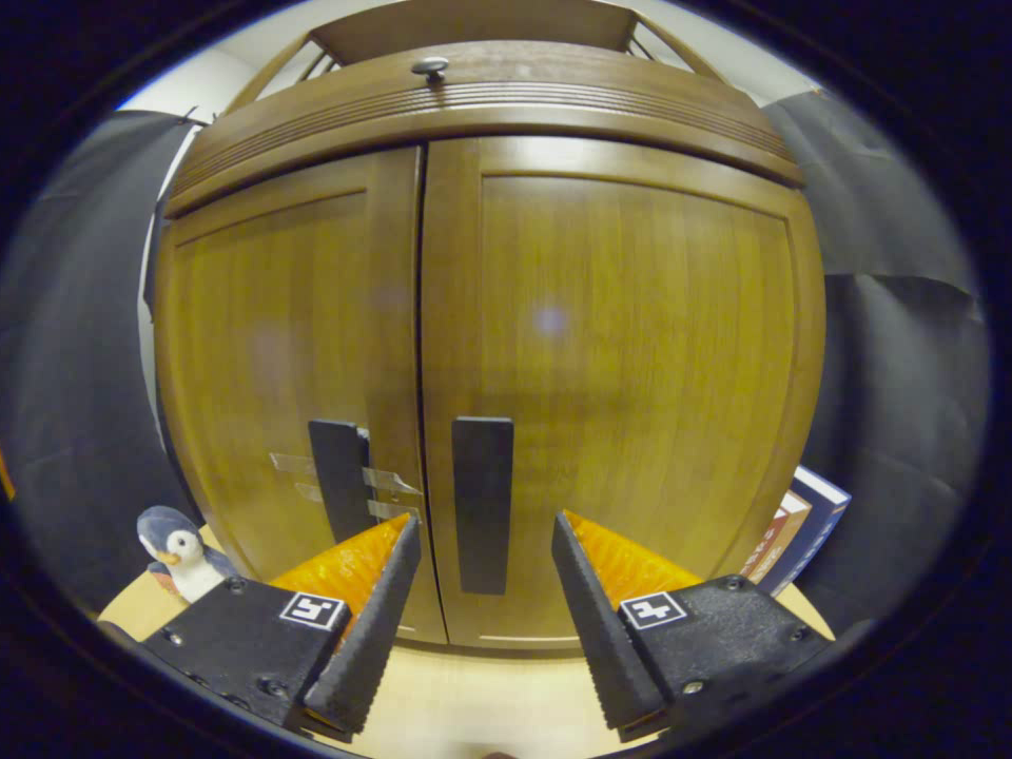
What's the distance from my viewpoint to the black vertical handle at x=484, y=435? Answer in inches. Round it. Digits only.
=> 7
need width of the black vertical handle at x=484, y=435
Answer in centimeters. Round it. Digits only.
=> 3
